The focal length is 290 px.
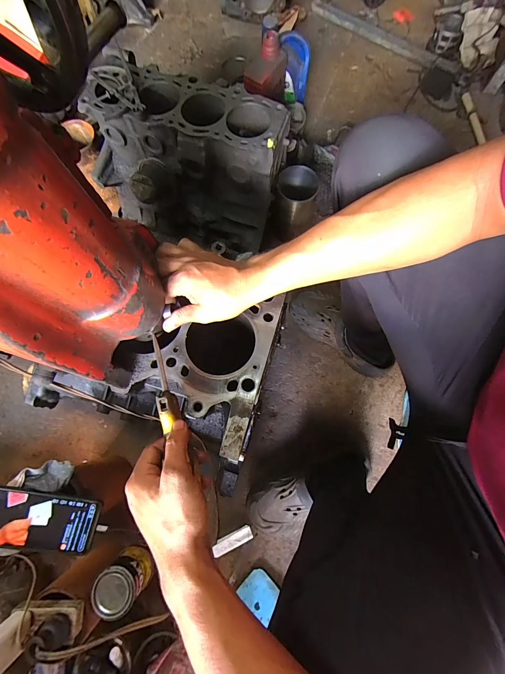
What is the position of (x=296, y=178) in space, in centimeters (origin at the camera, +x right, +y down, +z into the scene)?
(10.3, -36.6, 66.4)

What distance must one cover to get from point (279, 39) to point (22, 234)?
89.6 cm

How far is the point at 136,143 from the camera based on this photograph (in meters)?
0.62

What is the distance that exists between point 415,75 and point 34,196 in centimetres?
123.4

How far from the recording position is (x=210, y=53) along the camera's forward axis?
1002mm

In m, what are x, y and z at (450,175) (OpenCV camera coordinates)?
(0.173, -0.141, 0.251)

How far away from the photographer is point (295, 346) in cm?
70.2

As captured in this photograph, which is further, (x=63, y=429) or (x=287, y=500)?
(x=63, y=429)

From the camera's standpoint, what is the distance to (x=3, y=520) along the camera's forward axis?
41.3 cm

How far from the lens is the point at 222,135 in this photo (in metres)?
0.54

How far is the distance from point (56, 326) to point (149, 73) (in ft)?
2.09

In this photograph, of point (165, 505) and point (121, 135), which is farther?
point (121, 135)

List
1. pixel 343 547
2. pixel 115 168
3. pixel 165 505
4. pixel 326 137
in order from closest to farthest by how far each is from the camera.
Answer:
pixel 165 505 → pixel 343 547 → pixel 115 168 → pixel 326 137

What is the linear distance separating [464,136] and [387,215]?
89.4 centimetres

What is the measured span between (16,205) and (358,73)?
119.5 cm

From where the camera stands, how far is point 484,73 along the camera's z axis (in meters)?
0.90

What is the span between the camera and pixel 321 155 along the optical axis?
2.503 ft

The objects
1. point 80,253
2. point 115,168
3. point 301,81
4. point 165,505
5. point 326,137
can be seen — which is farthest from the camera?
point 326,137

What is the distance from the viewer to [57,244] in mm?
175

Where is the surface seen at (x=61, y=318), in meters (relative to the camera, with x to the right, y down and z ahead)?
(-0.153, -0.015, 0.231)

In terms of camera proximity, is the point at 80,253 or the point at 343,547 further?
the point at 343,547

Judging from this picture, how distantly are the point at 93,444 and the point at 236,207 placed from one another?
644 mm

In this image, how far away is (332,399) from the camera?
0.67 metres
